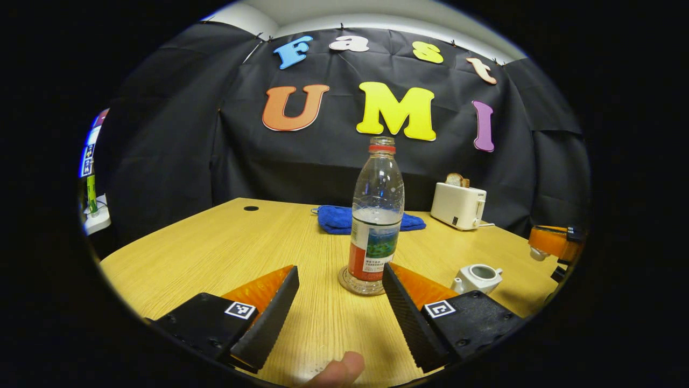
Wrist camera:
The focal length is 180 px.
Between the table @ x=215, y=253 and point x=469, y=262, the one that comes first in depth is the table @ x=215, y=253.
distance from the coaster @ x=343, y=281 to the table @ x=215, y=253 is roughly 23.2 centimeters
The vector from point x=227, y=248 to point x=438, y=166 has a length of 76.3 centimeters.
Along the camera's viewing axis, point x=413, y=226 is 47.0 centimeters out.
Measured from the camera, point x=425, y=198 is 66.4 centimeters away.
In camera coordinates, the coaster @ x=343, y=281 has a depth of 22.0 centimeters.
